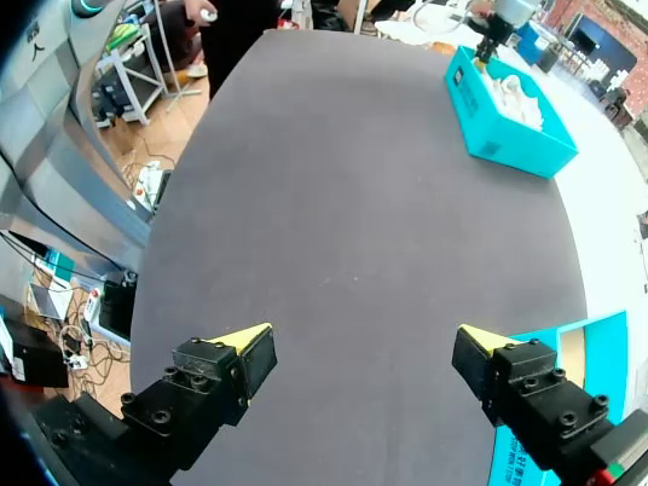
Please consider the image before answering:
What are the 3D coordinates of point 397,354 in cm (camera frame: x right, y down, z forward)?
(10.4, 16.9, 34.4)

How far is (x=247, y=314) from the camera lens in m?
0.361

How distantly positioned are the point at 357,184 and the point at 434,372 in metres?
0.349

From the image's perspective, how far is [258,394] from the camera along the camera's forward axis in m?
0.318

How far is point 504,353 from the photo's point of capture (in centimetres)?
6.3

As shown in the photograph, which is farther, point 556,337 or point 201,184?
point 201,184

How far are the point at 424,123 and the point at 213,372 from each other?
623 mm

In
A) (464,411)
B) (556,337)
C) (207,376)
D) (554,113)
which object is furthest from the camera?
(554,113)

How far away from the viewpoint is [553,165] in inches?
17.15

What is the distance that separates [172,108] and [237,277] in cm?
201.0

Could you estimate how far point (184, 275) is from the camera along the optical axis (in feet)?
1.243

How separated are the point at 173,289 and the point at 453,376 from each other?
47.6 centimetres

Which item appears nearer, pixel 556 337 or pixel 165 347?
pixel 556 337

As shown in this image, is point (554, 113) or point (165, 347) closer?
point (165, 347)

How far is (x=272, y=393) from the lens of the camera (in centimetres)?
32.0

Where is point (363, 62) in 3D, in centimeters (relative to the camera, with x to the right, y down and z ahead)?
(9.6, -54.5, 62.1)

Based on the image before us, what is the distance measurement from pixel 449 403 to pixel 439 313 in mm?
155

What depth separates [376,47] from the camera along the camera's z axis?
67.3 centimetres

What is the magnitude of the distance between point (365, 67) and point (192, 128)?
4.614 ft

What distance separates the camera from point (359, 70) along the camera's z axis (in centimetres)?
60.0

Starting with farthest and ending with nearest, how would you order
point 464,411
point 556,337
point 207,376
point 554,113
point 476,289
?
1. point 554,113
2. point 476,289
3. point 464,411
4. point 556,337
5. point 207,376

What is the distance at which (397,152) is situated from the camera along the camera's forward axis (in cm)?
48.2

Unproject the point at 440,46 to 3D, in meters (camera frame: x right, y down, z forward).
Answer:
(1.023, -1.897, 1.701)
